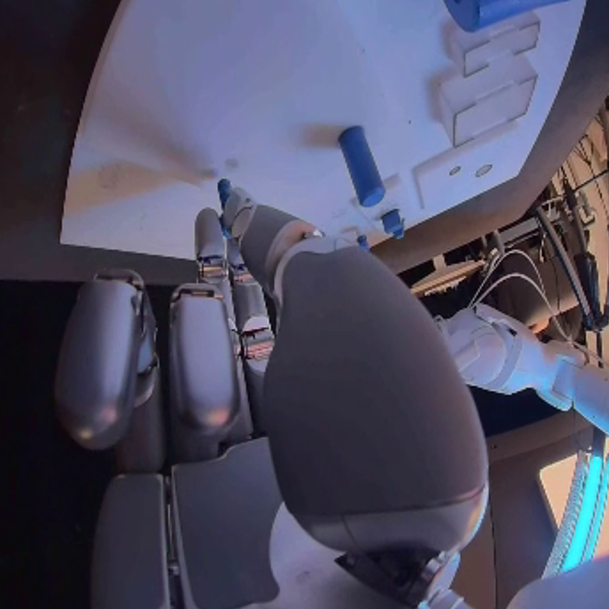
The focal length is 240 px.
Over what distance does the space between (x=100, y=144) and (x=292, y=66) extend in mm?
101

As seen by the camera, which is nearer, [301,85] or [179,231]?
[301,85]

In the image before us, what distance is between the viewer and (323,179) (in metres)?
0.181

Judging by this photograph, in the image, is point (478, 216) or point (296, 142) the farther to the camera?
point (478, 216)

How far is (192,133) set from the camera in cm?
10.4

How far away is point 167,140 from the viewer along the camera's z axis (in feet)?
0.327

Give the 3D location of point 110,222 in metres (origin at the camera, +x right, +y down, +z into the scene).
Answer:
(-0.140, -0.047, 0.133)

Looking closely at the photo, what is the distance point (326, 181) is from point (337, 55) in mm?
93

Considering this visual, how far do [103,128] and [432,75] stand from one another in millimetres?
184

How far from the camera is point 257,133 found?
0.121m

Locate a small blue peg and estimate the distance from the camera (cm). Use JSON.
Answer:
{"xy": [360, 163], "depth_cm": 12.2}

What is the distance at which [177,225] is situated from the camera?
0.554ft

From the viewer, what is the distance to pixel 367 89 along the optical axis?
115mm

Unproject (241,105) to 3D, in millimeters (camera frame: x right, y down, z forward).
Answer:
(-31, -81, 101)

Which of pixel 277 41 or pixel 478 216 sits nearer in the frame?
pixel 277 41

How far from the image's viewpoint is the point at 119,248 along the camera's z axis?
0.542 feet

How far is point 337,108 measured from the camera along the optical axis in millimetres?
123

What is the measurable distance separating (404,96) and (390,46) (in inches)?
1.44
